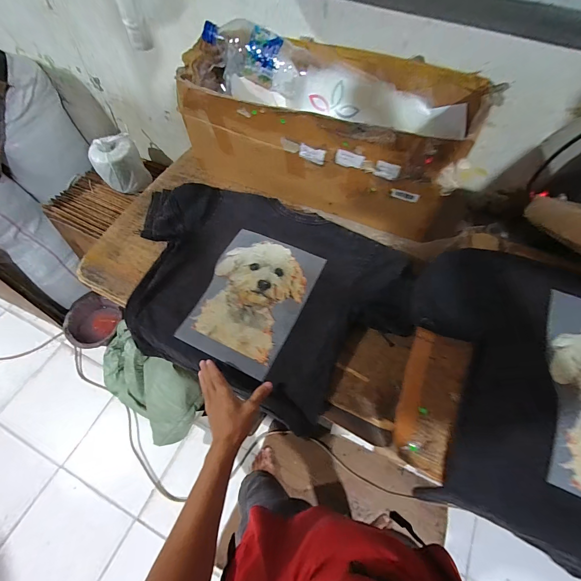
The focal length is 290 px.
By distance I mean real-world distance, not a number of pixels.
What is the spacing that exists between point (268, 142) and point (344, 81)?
189 mm

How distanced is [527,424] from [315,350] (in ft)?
1.044

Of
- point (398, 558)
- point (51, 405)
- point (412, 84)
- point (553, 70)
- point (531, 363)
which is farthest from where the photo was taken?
point (51, 405)

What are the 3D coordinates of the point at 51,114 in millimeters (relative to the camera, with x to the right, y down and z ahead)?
(-941, -695, 1149)

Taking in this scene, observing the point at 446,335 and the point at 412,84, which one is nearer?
the point at 446,335

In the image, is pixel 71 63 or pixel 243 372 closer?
pixel 243 372

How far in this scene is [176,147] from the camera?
1.123m

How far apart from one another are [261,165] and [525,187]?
1.945 feet

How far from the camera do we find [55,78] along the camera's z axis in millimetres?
1122

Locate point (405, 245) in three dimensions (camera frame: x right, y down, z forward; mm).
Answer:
(270, -105, 686)

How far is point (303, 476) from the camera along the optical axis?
121.0cm

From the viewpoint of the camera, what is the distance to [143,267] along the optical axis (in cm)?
69.2

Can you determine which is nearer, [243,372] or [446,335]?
[446,335]

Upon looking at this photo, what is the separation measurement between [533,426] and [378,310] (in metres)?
0.272

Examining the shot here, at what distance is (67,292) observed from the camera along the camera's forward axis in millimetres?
1482

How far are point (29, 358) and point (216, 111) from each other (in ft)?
5.261

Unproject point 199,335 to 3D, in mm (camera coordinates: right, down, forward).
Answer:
(-185, 92, 593)

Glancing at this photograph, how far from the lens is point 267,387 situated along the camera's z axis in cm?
52.1

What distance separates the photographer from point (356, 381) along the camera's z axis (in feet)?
1.783

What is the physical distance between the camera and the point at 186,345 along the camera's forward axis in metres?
0.587

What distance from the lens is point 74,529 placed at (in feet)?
3.821

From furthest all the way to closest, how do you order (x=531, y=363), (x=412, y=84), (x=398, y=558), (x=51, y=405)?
1. (x=51, y=405)
2. (x=412, y=84)
3. (x=531, y=363)
4. (x=398, y=558)

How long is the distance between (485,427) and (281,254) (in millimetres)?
481
